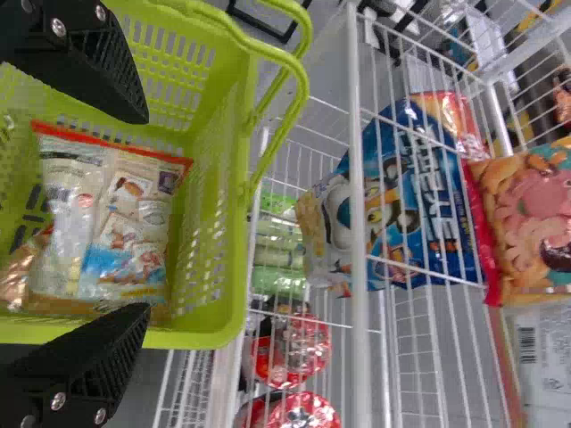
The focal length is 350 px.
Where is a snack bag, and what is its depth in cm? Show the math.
Location: (524, 187)
Edges: (519, 153), (519, 304)
Size in pixels = 304 - 153 = 151 px
Actual size ~ 14.7 cm
Distance from the camera = focal length * actual size / size in pixels = 350 * 14.7 / 151 = 34.1 cm
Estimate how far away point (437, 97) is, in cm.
48.6
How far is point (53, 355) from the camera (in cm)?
11.0
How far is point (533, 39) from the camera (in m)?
0.47
